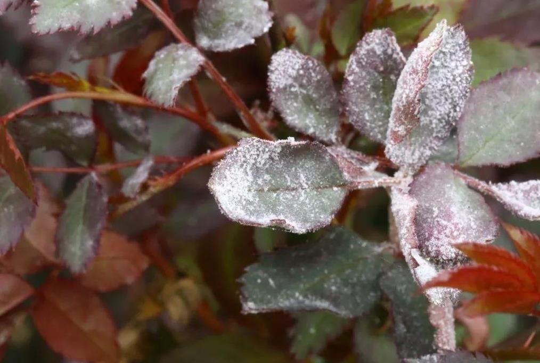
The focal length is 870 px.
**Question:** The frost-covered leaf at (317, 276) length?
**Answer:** 1.4 inches, roughly.

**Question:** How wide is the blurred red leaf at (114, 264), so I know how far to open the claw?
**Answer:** That'd be about 0.5 inches.

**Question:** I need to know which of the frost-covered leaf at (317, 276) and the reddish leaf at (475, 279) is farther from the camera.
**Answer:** the frost-covered leaf

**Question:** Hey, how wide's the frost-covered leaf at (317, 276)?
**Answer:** roughly 0.6 inches

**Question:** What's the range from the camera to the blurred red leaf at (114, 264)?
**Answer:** Somewhere near 9.5 inches.

